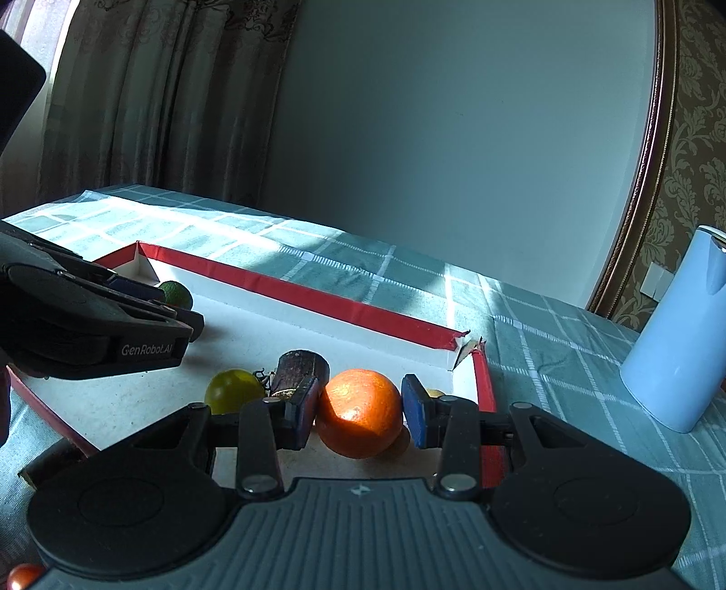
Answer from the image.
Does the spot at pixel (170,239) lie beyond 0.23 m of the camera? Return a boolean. true
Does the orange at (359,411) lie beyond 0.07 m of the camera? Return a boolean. true
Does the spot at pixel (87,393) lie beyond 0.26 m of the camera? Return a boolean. false
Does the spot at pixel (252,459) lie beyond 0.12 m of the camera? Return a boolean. false
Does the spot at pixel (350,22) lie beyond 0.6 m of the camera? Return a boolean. true
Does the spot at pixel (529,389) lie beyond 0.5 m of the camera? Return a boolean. false
